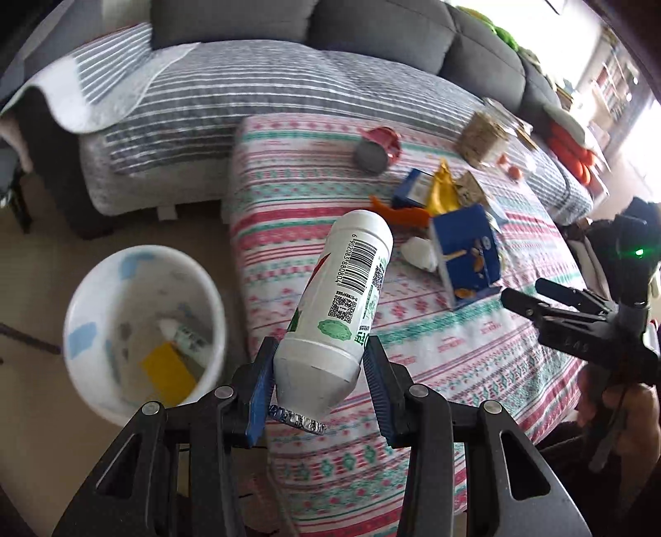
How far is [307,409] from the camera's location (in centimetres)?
9.8

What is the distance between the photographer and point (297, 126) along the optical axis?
34.6 centimetres

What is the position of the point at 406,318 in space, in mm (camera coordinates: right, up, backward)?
(80, -39, -236)

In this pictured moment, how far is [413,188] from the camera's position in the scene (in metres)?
0.300

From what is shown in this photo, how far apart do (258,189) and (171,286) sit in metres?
0.162

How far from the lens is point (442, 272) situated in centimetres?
24.3

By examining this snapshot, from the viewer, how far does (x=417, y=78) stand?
591 millimetres

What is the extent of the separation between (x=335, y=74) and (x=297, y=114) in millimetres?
194

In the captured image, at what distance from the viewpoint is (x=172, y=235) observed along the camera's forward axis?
56.5cm

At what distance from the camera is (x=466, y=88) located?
0.760 m

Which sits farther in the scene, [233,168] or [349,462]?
[233,168]

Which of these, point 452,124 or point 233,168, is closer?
point 233,168

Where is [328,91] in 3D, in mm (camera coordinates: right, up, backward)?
(8, 349, -379)

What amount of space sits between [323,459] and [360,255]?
0.510ft

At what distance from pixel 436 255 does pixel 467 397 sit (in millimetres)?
153

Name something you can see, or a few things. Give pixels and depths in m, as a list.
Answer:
- white trash bin [144, 330]: 0.308 m
- striped grey blanket [247, 95]: 0.342 m
- white plastic bottle [339, 305]: 0.112 m

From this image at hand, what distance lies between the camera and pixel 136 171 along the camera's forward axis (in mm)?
369
